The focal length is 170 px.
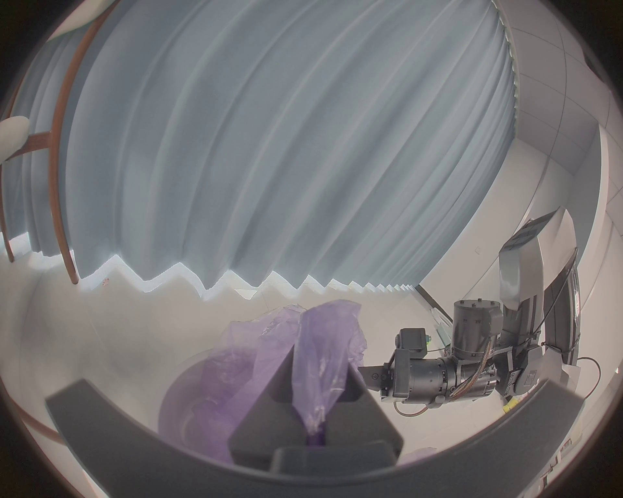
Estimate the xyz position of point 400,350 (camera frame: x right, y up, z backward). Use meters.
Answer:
(0.091, -0.104, -0.143)

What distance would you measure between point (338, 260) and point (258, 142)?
0.64m

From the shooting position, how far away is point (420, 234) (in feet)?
3.32

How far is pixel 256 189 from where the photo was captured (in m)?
0.41

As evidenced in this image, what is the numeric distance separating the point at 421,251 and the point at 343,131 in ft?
4.03

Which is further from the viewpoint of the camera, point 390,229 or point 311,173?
point 390,229

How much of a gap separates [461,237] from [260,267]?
225.3cm

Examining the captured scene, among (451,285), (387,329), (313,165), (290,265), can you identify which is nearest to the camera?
(313,165)

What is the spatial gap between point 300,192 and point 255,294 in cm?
42.1

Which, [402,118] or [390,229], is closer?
[402,118]

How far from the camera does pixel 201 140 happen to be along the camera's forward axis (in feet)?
0.94

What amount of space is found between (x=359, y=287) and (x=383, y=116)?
1030 mm

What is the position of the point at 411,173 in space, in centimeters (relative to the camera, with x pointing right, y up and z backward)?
(41.5, 31.7, -60.0)

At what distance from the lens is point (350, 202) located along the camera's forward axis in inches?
22.85

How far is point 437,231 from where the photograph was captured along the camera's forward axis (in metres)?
1.15

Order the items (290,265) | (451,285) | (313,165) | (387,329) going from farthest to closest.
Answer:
(451,285)
(387,329)
(290,265)
(313,165)

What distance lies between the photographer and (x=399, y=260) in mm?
1132

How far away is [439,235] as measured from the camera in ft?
4.05

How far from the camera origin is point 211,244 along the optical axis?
0.42 m

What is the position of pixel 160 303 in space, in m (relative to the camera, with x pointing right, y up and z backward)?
(-0.435, -0.157, -0.365)

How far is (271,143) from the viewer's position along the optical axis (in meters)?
0.32

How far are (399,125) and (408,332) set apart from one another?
0.61 metres
